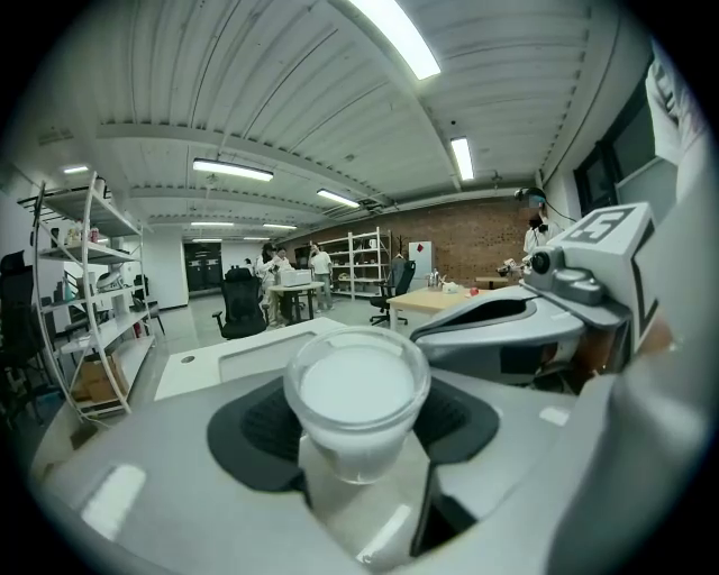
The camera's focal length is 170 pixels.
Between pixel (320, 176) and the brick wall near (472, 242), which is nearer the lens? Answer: Pixel (320, 176)
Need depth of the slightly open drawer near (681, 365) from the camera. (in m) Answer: There isn't a slightly open drawer in this view.
